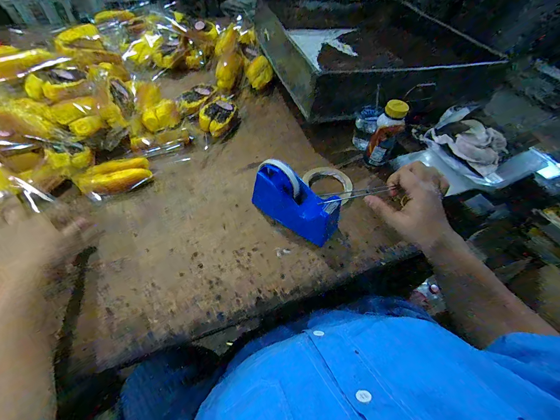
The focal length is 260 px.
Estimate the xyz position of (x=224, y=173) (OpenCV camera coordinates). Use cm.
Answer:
(-11.7, -7.8, 55.9)

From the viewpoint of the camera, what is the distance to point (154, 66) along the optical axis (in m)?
0.784

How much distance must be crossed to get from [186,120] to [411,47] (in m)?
0.537

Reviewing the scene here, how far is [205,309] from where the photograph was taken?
1.269 ft

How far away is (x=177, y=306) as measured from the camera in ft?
1.275

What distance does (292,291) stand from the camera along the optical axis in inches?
16.32

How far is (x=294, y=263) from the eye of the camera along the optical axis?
1.450 feet

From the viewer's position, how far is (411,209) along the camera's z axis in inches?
14.32

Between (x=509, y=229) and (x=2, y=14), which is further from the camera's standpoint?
(x=2, y=14)

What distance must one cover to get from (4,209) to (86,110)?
22.6cm

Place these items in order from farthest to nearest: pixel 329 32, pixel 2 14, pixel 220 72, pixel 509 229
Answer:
1. pixel 2 14
2. pixel 329 32
3. pixel 220 72
4. pixel 509 229

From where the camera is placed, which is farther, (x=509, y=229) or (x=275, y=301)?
(x=509, y=229)

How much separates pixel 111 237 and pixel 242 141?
1.114 ft

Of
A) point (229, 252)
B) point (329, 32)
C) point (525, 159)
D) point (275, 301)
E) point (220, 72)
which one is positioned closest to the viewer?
point (275, 301)

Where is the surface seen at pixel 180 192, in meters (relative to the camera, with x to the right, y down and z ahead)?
(-0.198, -0.034, 0.525)

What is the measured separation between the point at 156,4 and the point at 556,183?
1497 mm

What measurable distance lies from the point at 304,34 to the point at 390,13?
32.9 centimetres

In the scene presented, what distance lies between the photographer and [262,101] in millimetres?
731

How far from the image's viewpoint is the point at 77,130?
18.95 inches

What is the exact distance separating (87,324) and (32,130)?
343 mm

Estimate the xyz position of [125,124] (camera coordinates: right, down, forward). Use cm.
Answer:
(-32.5, -18.0, 55.6)

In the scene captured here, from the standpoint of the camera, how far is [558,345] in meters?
0.299
